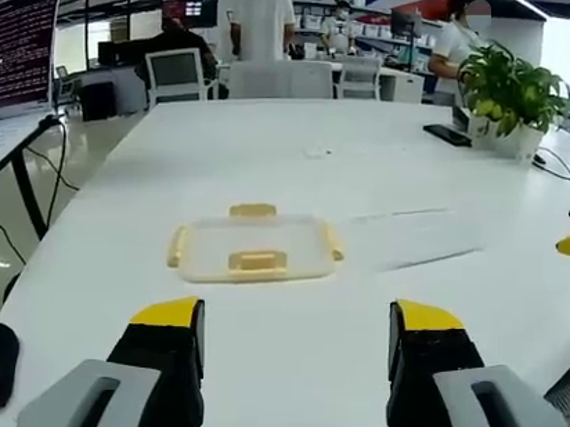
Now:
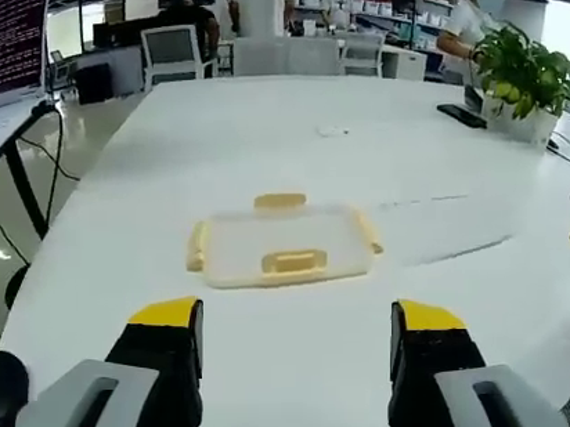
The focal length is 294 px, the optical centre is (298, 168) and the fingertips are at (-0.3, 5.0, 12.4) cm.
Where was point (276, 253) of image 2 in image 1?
[240, 252]
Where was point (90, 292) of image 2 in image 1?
[82, 282]
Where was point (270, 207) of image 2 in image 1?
[244, 216]
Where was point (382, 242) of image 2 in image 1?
[344, 250]
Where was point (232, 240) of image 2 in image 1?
[208, 242]
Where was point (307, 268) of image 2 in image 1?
[269, 268]
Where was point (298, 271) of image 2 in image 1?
[260, 270]
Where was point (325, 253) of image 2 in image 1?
[285, 255]
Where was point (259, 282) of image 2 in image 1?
[228, 278]
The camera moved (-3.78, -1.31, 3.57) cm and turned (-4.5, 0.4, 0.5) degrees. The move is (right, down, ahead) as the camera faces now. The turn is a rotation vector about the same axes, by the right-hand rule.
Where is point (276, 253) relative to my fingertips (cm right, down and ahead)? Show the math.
Match in image 1: (240, 252)
Lens distortion: small
With the camera's turn undone = (240, 252) rotated by (4.5, -0.4, -0.5) degrees = (240, 228)
Shift in x = 240 - 276 = -36 px
Pixels from centre = 240 - 298 = -58 px
Depth = (focal length × move right - pixels from centre × move ahead) / shift = (294 × (-3.78) - (-58) × 3.57) / (-36) = (-1111.32 - (-207.06)) / (-36) = -904.26 / (-36) = 25.1 cm
Right of the camera ≈ -1.9 cm
Down from the camera ≈ 7.5 cm
Offset = (right, down, depth) - fingertips = (-1.9, 7.5, 25.1) - (-0.3, 5.0, 12.4) = (-1.6, 2.5, 12.7) cm
Would closing now pinch that exact spot? no
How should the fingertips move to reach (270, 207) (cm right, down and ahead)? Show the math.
Match in image 1: (244, 216)
Lens distortion: small
With the camera's turn undone = (244, 216) rotated by (4.5, -0.4, -0.5) degrees = (243, 193)
Shift in x = 243 - 270 = -27 px
Pixels from centre = 243 - 298 = -55 px
Depth = (focal length × move right - pixels from centre × move ahead) / shift = (294 × (-3.78) - (-55) × 3.57) / (-27) = (-1111.32 - (-196.35)) / (-27) = -914.97 / (-27) = 33.9 cm
Right of the camera = (x - centre x) × depth / focal length = (270 - 298) × 33.9 / 294 = -3.2 cm
Down from the camera = (y - centre y) × depth / focal length = (207 - 168) × 33.9 / 294 = 4.5 cm
Offset = (right, down, depth) - fingertips = (-3.2, 4.5, 33.9) - (-0.3, 5.0, 12.4) = (-2.9, -0.5, 21.5) cm
Would closing now pinch that exact spot? no
